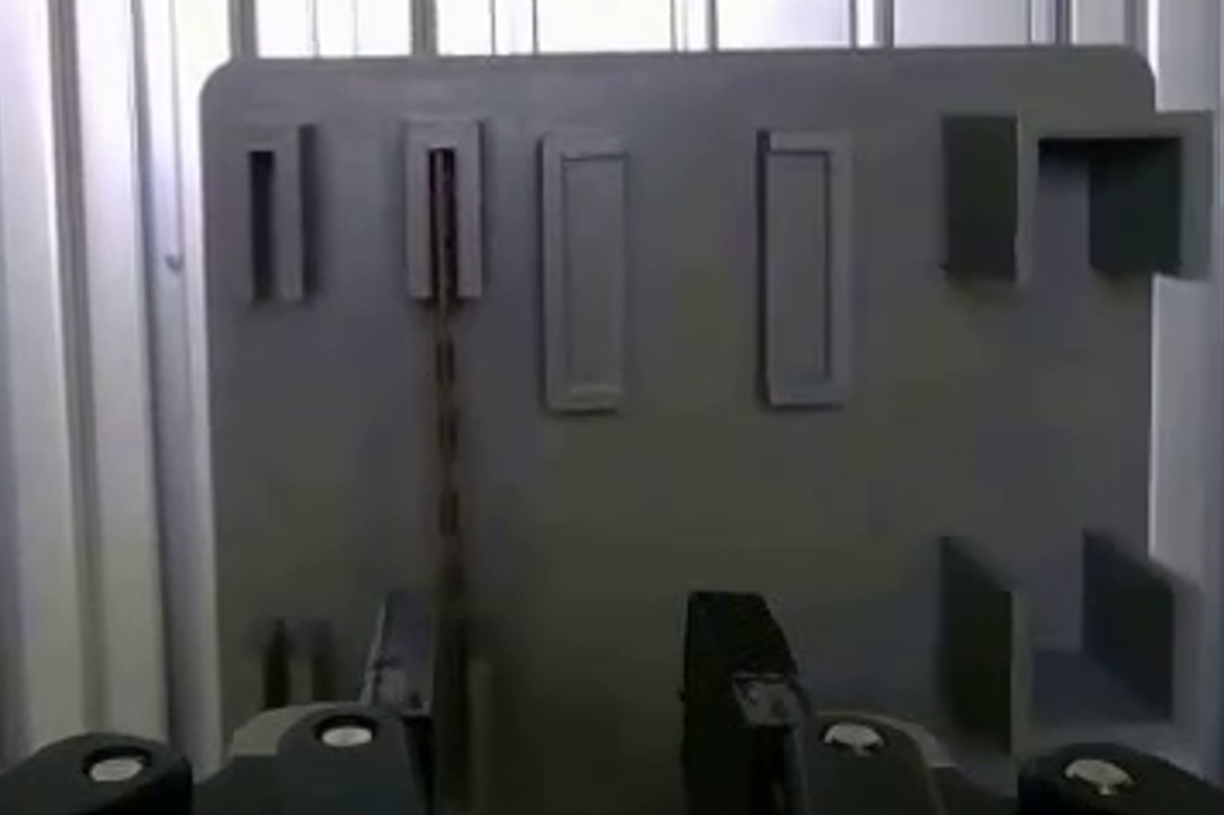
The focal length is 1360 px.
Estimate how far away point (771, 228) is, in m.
0.29
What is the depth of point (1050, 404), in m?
0.30
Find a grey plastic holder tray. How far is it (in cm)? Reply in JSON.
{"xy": [802, 328], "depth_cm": 28.8}
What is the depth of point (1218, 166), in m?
0.30
